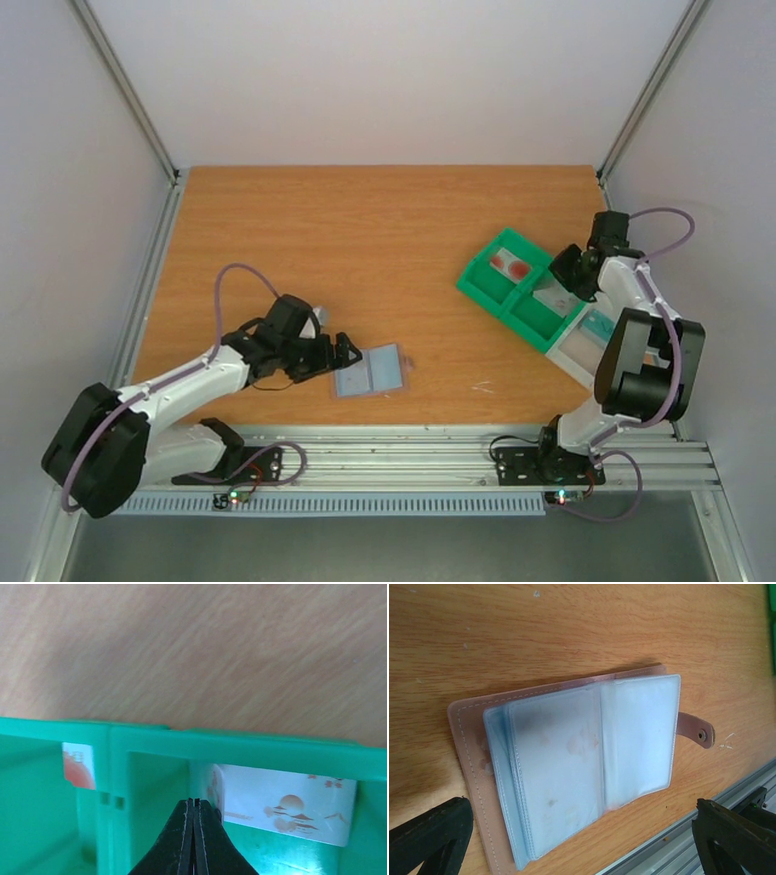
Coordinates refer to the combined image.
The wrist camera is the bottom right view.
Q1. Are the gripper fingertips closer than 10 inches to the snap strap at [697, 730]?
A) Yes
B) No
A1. A)

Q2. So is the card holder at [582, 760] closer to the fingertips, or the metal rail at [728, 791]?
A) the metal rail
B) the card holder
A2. B)

